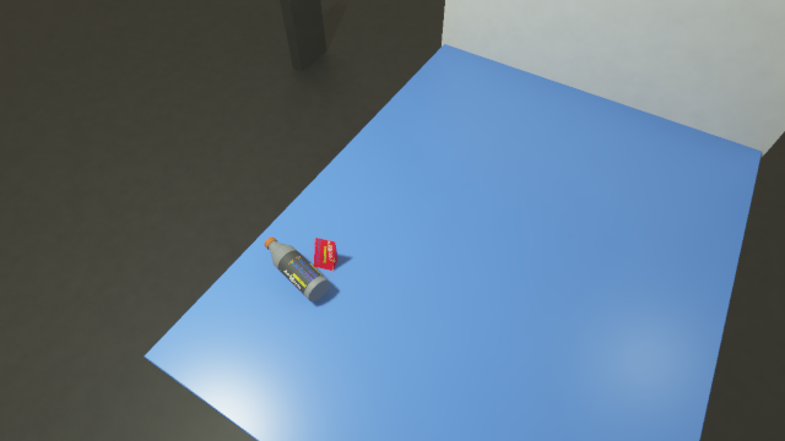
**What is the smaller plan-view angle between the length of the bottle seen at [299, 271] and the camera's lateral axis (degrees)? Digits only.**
45

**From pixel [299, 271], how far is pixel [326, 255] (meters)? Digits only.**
0.083

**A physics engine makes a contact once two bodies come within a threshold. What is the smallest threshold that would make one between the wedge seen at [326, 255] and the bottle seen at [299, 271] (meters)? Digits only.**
0.019

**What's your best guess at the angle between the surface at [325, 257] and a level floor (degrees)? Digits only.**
64

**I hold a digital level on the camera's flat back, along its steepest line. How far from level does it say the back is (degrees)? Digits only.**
37

